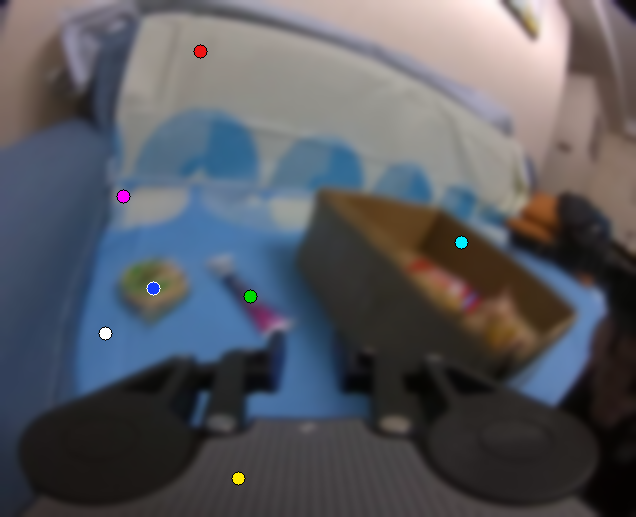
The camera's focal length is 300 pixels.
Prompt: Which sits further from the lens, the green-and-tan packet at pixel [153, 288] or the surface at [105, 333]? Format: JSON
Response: {"estimate": "green-and-tan packet at pixel [153, 288]"}

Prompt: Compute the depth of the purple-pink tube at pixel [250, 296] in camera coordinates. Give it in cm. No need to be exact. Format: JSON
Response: {"estimate_cm": 36}

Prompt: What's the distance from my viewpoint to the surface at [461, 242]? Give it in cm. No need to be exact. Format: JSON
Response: {"estimate_cm": 49}

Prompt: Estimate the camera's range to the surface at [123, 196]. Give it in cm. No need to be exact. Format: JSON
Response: {"estimate_cm": 49}

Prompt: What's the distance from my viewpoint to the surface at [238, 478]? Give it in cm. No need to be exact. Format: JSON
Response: {"estimate_cm": 4}

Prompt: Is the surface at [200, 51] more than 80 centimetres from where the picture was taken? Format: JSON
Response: {"estimate": false}

